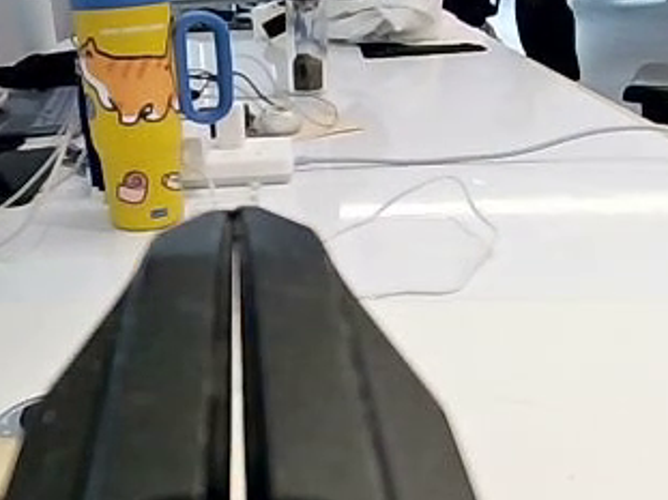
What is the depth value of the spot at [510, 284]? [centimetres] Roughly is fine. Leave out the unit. 47
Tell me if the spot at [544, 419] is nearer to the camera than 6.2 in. No.
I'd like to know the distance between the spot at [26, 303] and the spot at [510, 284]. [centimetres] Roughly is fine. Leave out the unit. 34
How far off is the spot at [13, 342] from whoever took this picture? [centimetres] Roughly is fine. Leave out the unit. 41
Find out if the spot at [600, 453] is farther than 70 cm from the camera No.
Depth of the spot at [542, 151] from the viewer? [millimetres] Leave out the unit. 747
